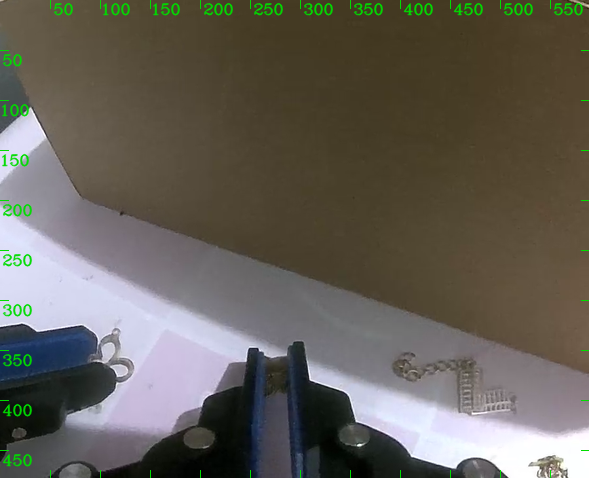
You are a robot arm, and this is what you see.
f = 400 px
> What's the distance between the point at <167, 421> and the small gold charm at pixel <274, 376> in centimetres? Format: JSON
{"value_cm": 4.0}
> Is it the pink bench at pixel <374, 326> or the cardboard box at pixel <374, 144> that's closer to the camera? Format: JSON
{"value": "cardboard box"}
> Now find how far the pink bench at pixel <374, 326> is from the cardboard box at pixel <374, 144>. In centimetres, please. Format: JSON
{"value_cm": 7.2}
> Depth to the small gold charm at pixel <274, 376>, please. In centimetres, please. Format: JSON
{"value_cm": 12.5}
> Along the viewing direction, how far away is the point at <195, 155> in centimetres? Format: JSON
{"value_cm": 12.2}
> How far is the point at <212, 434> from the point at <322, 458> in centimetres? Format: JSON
{"value_cm": 2.4}
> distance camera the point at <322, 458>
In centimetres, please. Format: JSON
{"value_cm": 7.4}
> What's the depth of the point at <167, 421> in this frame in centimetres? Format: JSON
{"value_cm": 11.9}
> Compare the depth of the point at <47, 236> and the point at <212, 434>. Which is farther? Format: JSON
{"value": "point at <47, 236>"}
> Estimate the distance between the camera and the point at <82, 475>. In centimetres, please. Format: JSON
{"value_cm": 6.1}
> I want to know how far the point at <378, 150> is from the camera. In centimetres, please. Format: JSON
{"value_cm": 9.0}
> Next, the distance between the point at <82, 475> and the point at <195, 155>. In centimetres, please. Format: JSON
{"value_cm": 9.6}
